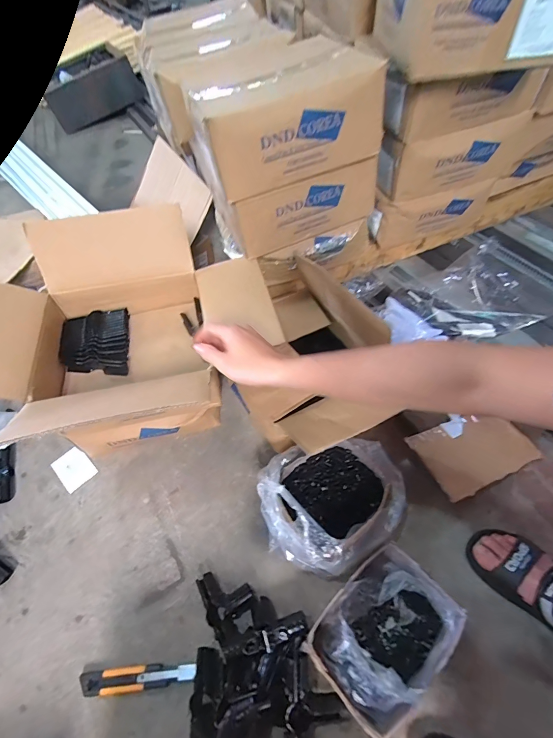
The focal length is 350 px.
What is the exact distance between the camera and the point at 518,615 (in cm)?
58.3

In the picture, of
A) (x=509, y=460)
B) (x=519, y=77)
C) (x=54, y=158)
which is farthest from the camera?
(x=54, y=158)

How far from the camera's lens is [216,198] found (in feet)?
2.69

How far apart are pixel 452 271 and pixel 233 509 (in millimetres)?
755

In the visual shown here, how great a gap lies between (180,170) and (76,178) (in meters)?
1.03

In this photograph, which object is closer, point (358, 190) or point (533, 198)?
point (358, 190)

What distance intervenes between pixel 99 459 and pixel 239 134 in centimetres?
70.7

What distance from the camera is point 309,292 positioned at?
0.85 meters

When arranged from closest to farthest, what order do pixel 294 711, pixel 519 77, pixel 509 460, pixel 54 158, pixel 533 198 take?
1. pixel 294 711
2. pixel 519 77
3. pixel 509 460
4. pixel 533 198
5. pixel 54 158

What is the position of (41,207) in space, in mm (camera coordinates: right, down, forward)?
(-730, -503, 1077)

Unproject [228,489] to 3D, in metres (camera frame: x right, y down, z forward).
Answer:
(-0.103, 0.257, 0.740)

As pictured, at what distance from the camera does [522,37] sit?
0.54 metres

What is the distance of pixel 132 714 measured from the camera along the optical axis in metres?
0.53

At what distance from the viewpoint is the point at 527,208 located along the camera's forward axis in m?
1.11

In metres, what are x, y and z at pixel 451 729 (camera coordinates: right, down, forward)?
(0.255, 0.525, 0.506)

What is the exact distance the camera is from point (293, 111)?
1.780 ft

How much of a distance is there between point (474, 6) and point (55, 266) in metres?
0.82

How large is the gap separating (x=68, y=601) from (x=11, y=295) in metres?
0.58

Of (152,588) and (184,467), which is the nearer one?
(152,588)

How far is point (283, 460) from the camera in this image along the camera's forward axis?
65.4cm

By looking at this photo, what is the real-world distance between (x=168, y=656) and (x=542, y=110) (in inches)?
50.76

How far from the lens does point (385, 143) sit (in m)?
0.76

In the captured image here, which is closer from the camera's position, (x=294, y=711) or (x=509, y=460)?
(x=294, y=711)
